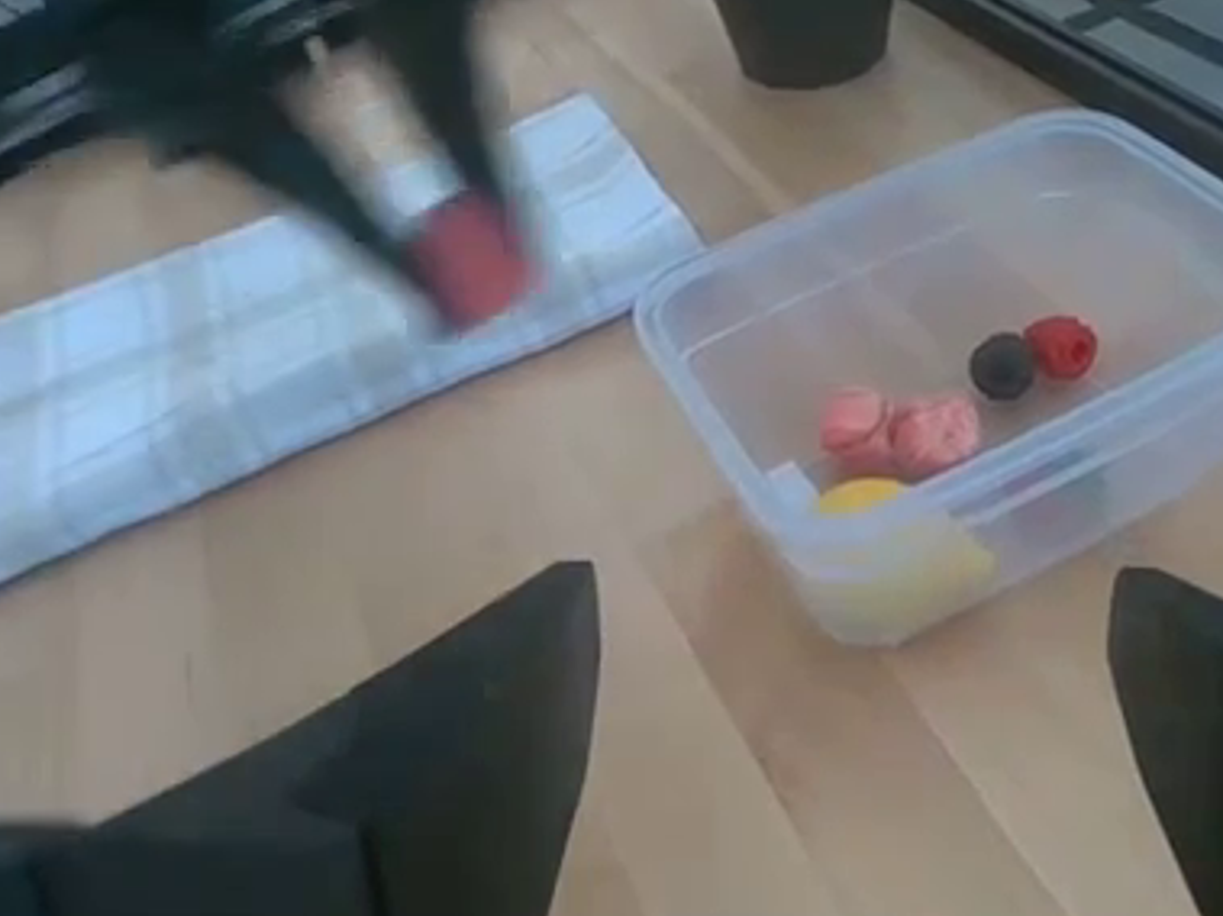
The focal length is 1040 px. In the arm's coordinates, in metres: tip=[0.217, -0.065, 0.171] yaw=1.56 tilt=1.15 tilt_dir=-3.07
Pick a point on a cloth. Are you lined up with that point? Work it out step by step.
Cloth: at (53, 424)
Going straight down, the gripper lands: below the picture
Offset right in the picture ≈ -0.337 m
Offset up in the picture ≈ 0.244 m
Picture right, in the arm's axes = (cos(yaw), sin(yaw)) = (cos(1.56), sin(1.56)) = (0.011, 1.000)
Picture up, in the arm's axes = (-sin(yaw), cos(yaw)) = (-1.000, 0.011)
Move = offset right × picture right + offset up × picture up = -0.337 × (0.011, 1.000) + 0.244 × (-1.000, 0.011) = (-0.248, -0.334) m
New position = tip + move = (0.217, -0.065) + (-0.248, -0.334) = (-0.031, -0.399) m
Distance to move = √((-0.248)² + (-0.334)²) = 0.416 m
Lined up (within 0.02 m)? 0.416 ≥ 0.02, so no
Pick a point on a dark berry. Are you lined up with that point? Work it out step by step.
Dark berry: at (1001, 362)
Going straight down, the gripper lands: below the picture
Offset right in the picture ≈ 0.047 m
Offset up in the picture ≈ 0.230 m
Picture right, in the arm's axes = (cos(yaw), sin(yaw)) = (cos(1.56), sin(1.56)) = (0.011, 1.000)
Picture up, in the arm's axes = (-sin(yaw), cos(yaw)) = (-1.000, 0.011)
Move = offset right × picture right + offset up × picture up = 0.047 × (0.011, 1.000) + 0.230 × (-1.000, 0.011) = (-0.229, 0.050) m
New position = tip + move = (0.217, -0.065) + (-0.229, 0.050) = (-0.012, -0.015) m
Distance to move = √((-0.229)² + 0.050²) = 0.234 m
Lined up (within 0.02 m)? 0.234 ≥ 0.02, so no
